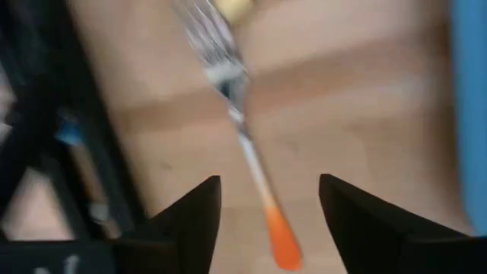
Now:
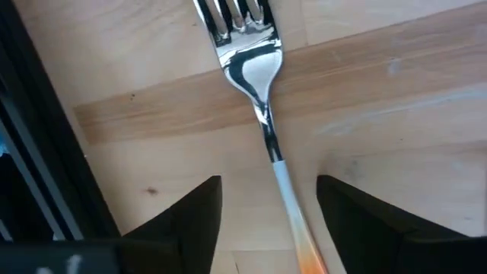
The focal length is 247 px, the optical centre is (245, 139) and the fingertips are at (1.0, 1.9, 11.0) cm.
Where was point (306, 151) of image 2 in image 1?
[265, 132]
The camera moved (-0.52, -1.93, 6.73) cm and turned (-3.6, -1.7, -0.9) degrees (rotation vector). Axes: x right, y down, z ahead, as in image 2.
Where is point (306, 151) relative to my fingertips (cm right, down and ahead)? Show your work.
Same point in image 1: (265, 132)
Lens distortion: small
With the camera's turn undone = (265, 132) rotated by (3.6, 1.7, 0.9) degrees = (273, 117)
Disparity in y = 117 - 151 = -34 px
Pixels from centre = 117 - 139 = -22 px
Depth = (focal length · move down - pixels from centre · move ahead) / disparity = (247 · (-1.93) - (-22) · 6.73) / (-34) = (-476.71 - (-148.06)) / (-34) = -328.65 / (-34) = 9.7 cm
Right of the camera = (x - centre x) · depth / focal length = (306 - 245) · 9.7 / 247 = 2.4 cm
Down from the camera = (y - centre y) · depth / focal length = (151 - 139) · 9.7 / 247 = 0.5 cm
From the fingertips = (right, down, depth) - fingertips = (2.4, 0.5, 9.7) - (1.0, 1.9, 11.0) = (1.4, -1.4, -1.3) cm
Between the fingers? maybe
